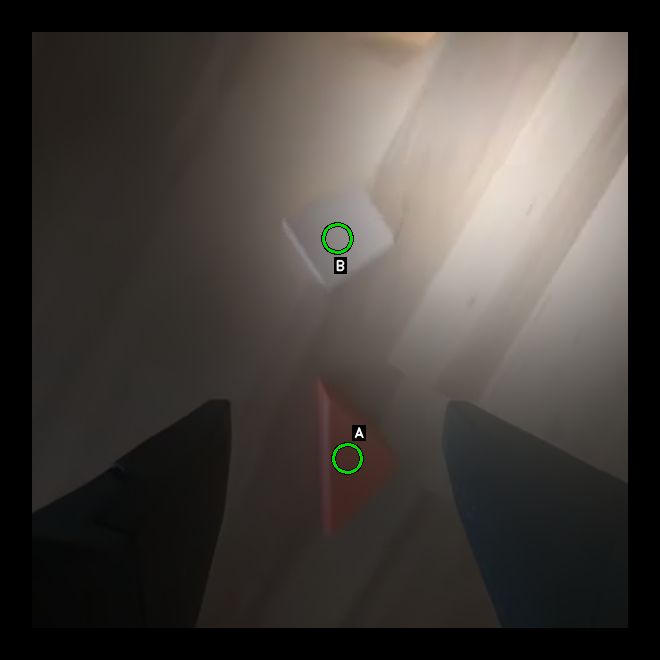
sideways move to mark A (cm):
1 to the right
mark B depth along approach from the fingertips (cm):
9
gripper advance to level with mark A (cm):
8
